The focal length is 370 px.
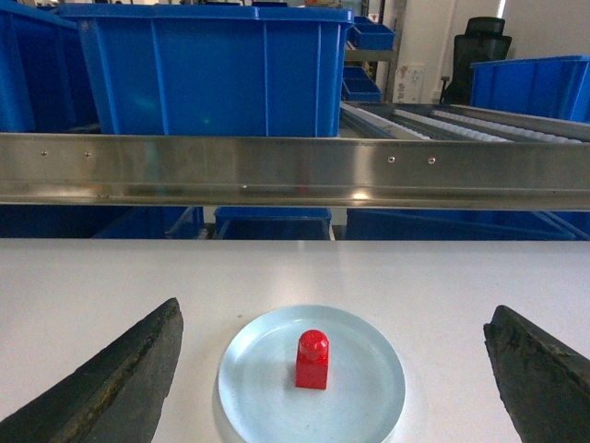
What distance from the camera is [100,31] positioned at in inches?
16.94

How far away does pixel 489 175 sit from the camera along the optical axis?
1.713ft

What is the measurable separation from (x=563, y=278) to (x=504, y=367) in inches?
22.23

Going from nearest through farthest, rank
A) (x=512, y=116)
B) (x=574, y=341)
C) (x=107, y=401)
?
(x=107, y=401) < (x=574, y=341) < (x=512, y=116)

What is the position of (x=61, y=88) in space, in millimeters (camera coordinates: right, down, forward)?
(-367, -214, 553)

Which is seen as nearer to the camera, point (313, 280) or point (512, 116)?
point (313, 280)

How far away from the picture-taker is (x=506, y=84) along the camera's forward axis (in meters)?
1.13

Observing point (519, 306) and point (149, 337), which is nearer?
point (149, 337)

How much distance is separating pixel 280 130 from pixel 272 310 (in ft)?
0.77

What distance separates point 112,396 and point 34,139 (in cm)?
52.8

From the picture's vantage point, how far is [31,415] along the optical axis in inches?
2.37

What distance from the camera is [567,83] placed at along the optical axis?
926mm

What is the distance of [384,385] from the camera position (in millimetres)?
362

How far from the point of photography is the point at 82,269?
51.9cm

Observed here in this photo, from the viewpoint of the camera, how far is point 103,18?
425 mm

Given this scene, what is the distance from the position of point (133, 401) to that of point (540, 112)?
122.3 centimetres

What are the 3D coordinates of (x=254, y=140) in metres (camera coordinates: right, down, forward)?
(-0.062, -0.116, 0.484)

